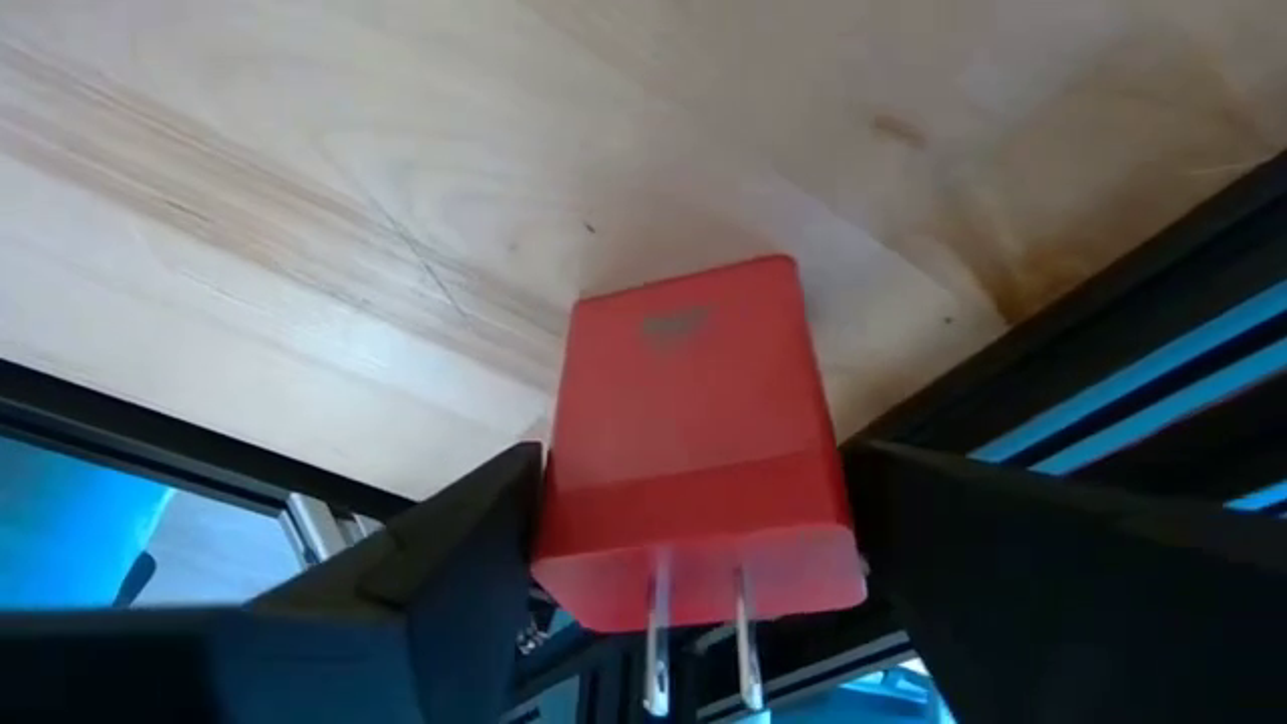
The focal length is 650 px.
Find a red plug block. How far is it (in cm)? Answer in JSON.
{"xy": [692, 383], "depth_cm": 10.5}
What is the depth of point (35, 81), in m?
0.102
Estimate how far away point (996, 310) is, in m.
0.125
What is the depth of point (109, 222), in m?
0.122
